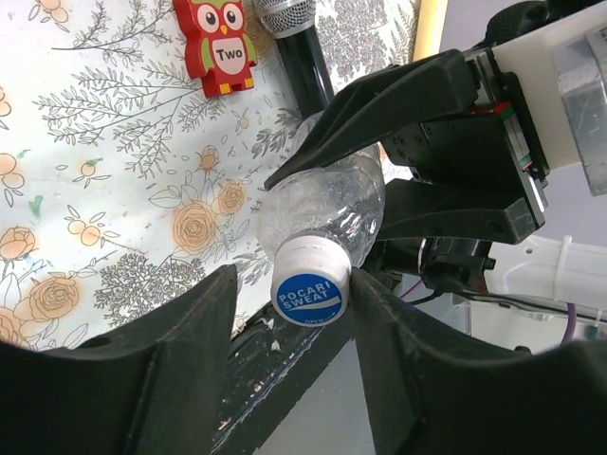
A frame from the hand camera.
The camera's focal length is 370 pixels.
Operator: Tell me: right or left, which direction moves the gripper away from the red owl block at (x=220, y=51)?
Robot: right
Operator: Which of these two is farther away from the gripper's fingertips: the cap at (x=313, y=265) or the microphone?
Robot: microphone
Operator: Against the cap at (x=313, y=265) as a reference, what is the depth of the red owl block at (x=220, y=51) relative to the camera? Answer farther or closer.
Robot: farther
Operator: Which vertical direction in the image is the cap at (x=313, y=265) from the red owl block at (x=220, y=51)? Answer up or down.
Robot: down
